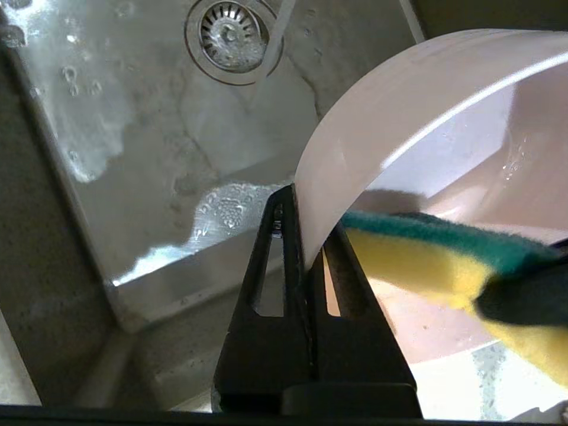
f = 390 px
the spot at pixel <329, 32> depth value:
49 cm
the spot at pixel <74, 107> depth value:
40 cm
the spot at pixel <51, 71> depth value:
39 cm
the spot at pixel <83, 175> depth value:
40 cm
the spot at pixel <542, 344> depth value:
12 cm
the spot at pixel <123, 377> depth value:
30 cm
